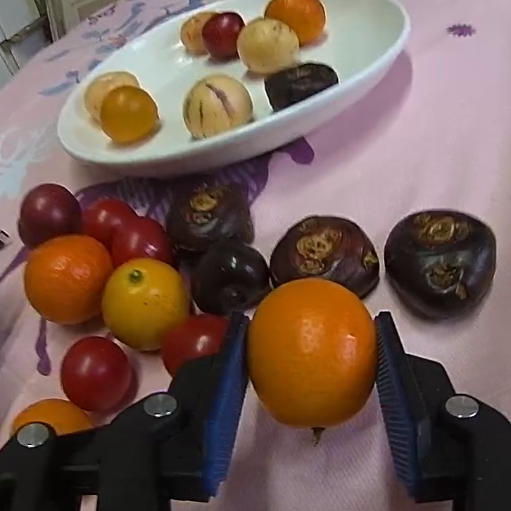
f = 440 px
If a hook dragged the dark purple fruit near (440, 257) horizontally until it reached the nearer side edge of the picture, would it move left or right? -> right
Pulling the dark purple fruit near (440, 257) to centre it in the picture: is the leading edge its left or right side? -> left
